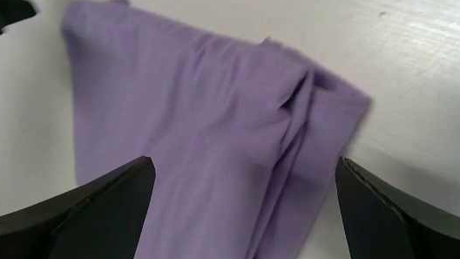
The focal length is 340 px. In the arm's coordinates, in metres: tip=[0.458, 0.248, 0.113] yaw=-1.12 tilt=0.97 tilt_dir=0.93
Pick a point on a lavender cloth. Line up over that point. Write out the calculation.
Lavender cloth: at (285, 126)
Going straight down, the gripper lands at: (323, 147)
Gap right in the picture ≈ -0.020 m
Gap up in the picture ≈ 0.013 m
Picture right, in the arm's axes = (cos(yaw), sin(yaw)) = (cos(-1.12), sin(-1.12)) = (0.436, -0.900)
Picture up, in the arm's axes = (-sin(yaw), cos(yaw)) = (0.900, 0.436)
Move = gap right × picture right + gap up × picture up = -0.020 × (0.436, -0.900) + 0.013 × (0.900, 0.436) = (0.003, 0.024) m
Goal = tip + move = (0.458, 0.248) + (0.003, 0.024) = (0.461, 0.272) m
Length of the move = √(0.003² + 0.024²) = 0.024 m
Lined up before the move (within 0.02 m)? 0.024 ≥ 0.02, so no
